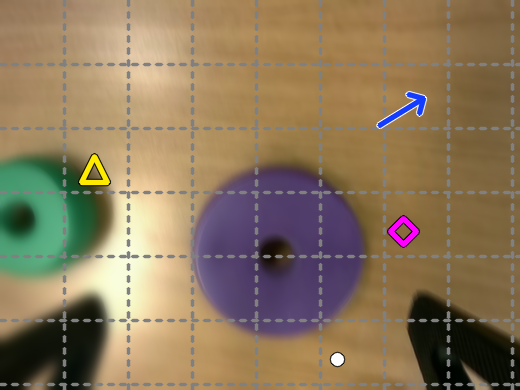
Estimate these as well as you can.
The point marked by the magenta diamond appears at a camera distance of 15.1 cm.
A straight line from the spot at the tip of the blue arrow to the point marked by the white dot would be 13.4 cm long.
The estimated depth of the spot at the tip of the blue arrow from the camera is 14.7 cm.
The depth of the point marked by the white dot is 15.7 cm.
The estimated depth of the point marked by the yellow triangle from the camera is 15.9 cm.
